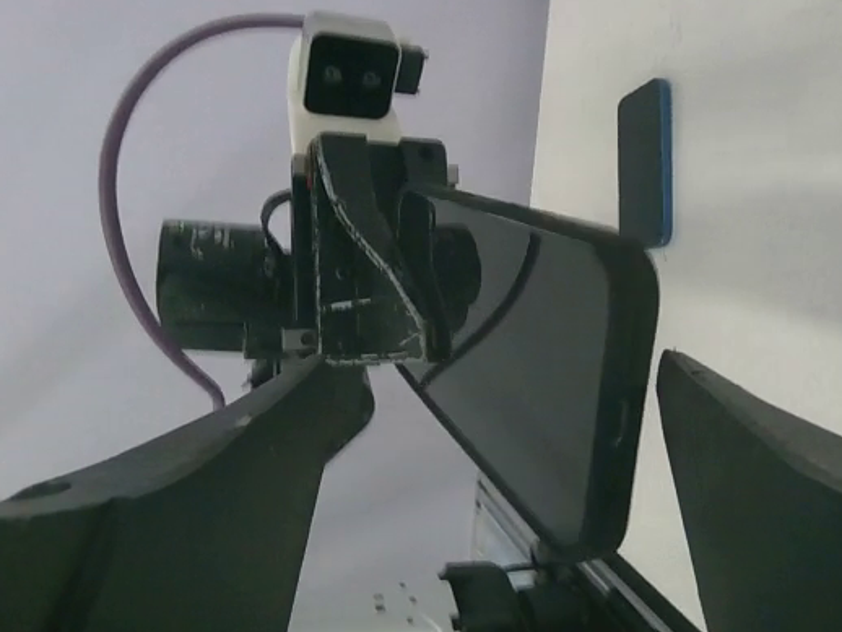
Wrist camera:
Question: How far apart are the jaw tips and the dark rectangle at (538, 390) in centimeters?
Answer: 1.2

